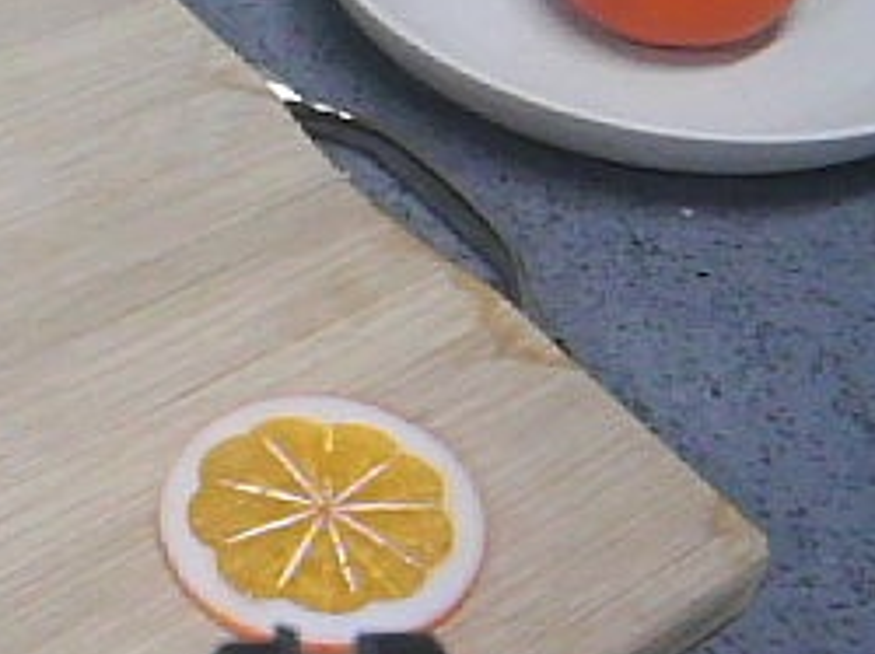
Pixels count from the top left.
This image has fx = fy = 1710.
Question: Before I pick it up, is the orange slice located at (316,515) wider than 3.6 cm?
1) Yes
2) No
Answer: 1

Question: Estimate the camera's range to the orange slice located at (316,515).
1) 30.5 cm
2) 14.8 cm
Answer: 1

